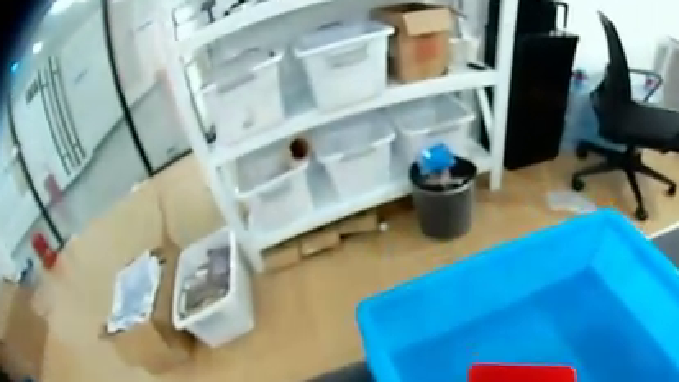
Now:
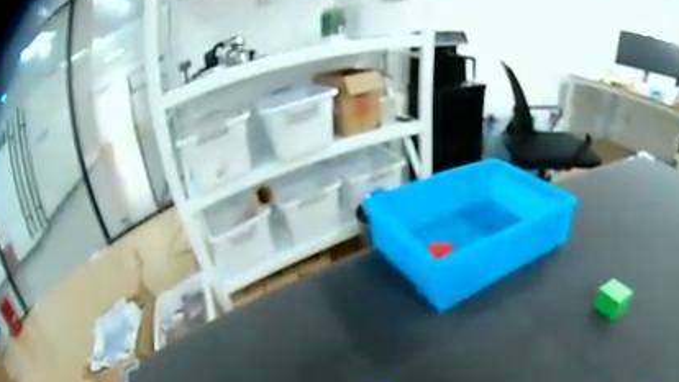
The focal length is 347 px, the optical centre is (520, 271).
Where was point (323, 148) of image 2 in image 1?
[375, 95]
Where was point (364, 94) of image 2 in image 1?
[429, 35]
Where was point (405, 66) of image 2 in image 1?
[484, 4]
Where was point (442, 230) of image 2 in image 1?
[504, 336]
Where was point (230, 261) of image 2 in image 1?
[261, 217]
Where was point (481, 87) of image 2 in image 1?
[573, 39]
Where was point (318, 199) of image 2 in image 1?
[366, 153]
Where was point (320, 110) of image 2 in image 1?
[370, 53]
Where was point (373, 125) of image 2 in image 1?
[438, 71]
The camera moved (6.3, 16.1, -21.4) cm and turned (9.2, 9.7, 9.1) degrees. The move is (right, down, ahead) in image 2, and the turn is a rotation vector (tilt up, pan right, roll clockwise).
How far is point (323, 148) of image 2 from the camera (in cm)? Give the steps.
In image 1: (375, 95)
Lens distortion: too large to triangulate
Depth by eye ≈ 112.0 cm
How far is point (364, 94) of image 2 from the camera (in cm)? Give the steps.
In image 1: (429, 35)
Lens distortion: too large to triangulate
Depth by eye ≈ 115.4 cm
